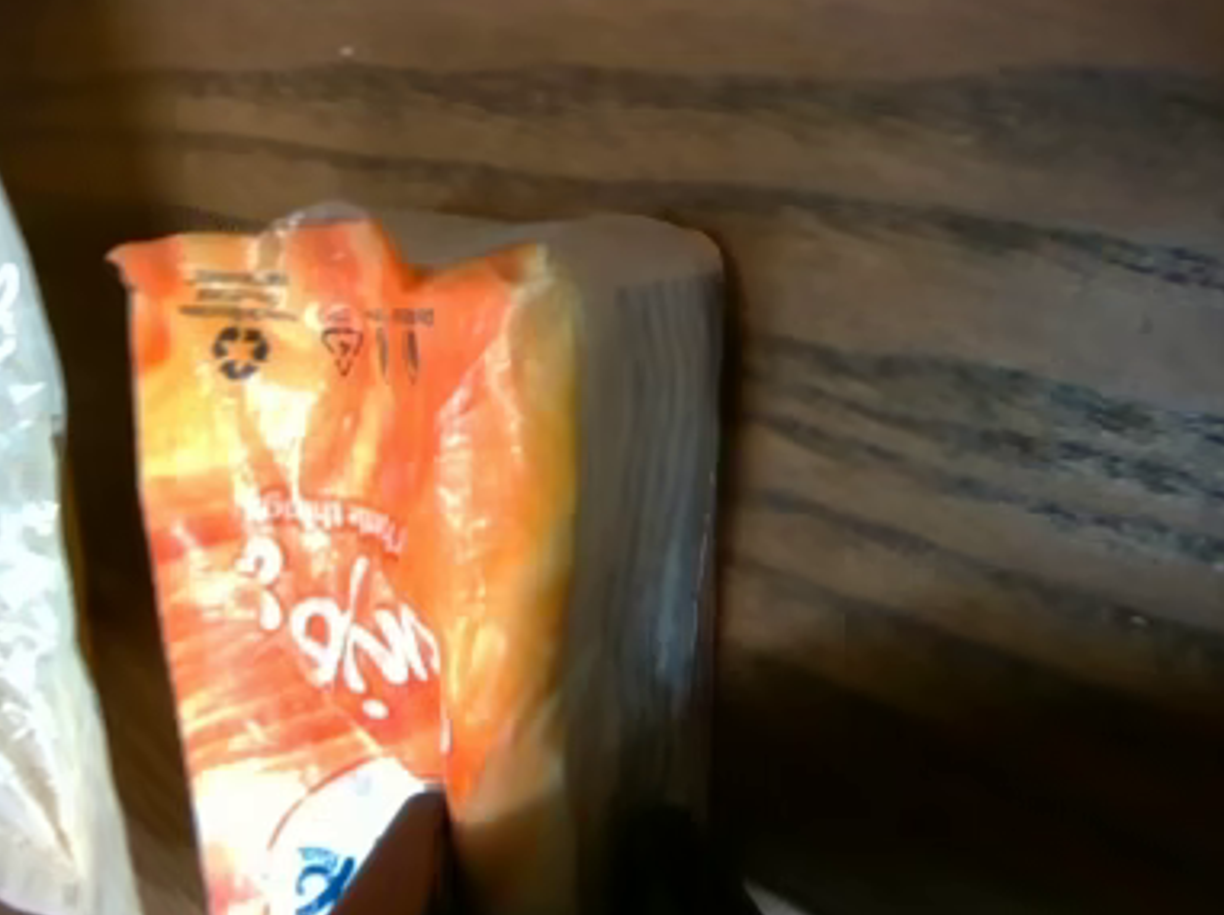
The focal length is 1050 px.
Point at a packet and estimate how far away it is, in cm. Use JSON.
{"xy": [428, 415], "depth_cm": 7.6}
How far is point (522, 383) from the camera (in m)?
0.070
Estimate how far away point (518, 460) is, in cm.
7.1
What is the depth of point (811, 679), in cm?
9.1
